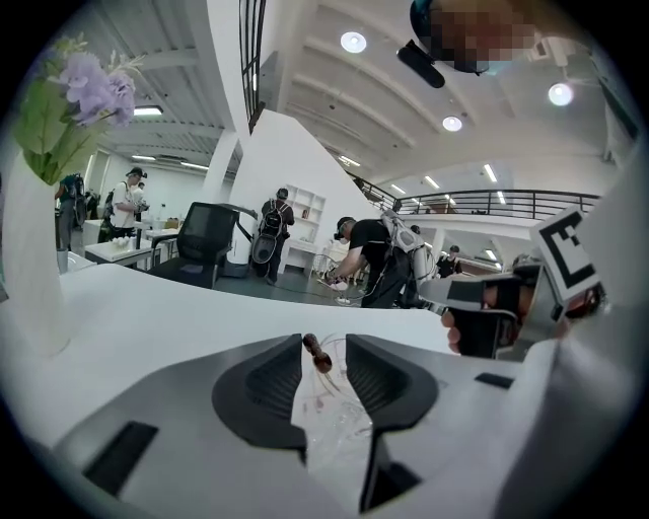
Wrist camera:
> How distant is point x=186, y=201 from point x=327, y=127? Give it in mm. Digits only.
6897
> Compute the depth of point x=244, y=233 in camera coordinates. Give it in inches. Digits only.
84.8
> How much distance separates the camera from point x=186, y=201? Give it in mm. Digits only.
4399
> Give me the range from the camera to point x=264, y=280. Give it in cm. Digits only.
257.2
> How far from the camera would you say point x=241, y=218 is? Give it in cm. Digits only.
207.1
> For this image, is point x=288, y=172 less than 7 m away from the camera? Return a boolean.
True
